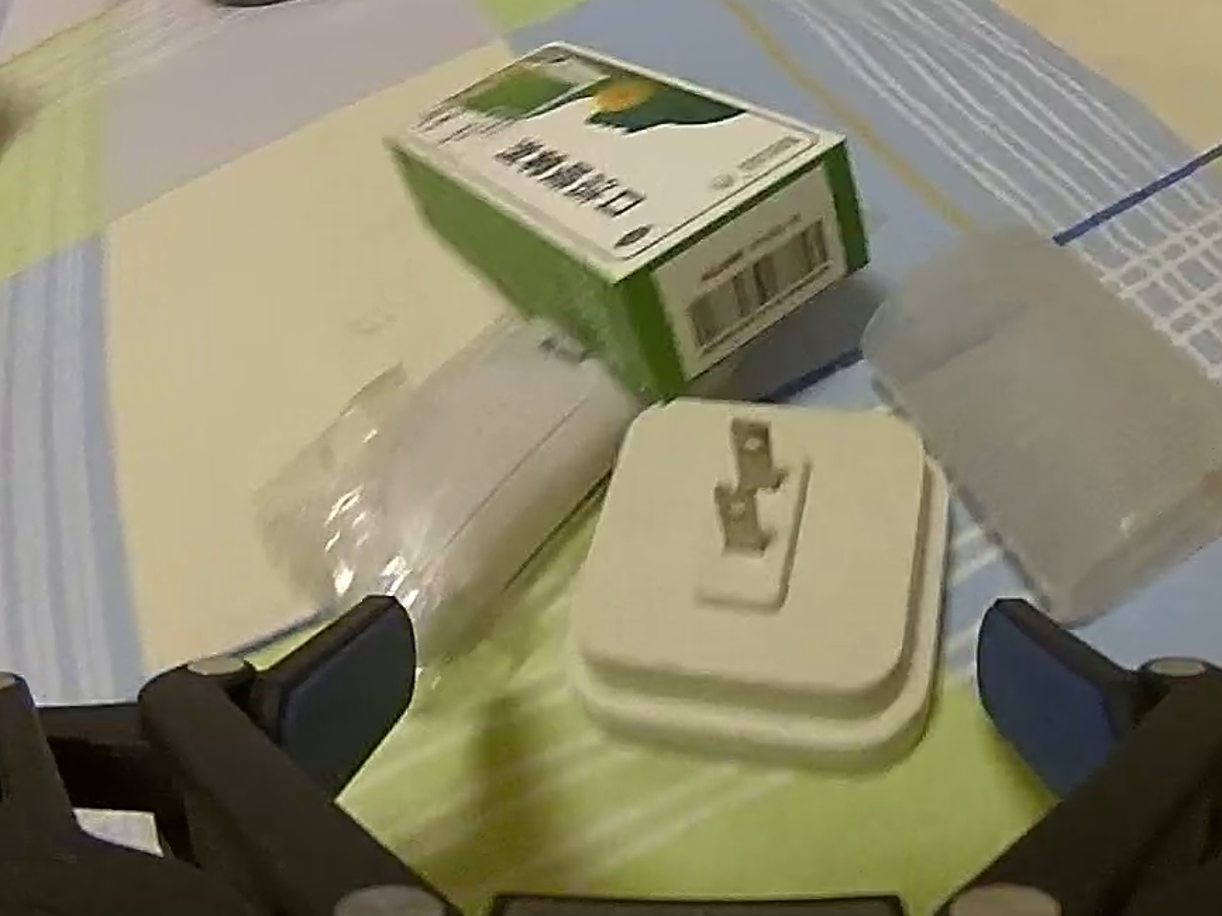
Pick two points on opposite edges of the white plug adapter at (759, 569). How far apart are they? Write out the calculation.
Real size: about 6.2 cm
Edges: (744, 757), (773, 406)
Size in the image = sqrt((773 - 744)^2 + (757 - 406)^2) = 352 px
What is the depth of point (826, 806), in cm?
16.6
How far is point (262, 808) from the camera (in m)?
0.071
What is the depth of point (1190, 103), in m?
0.272
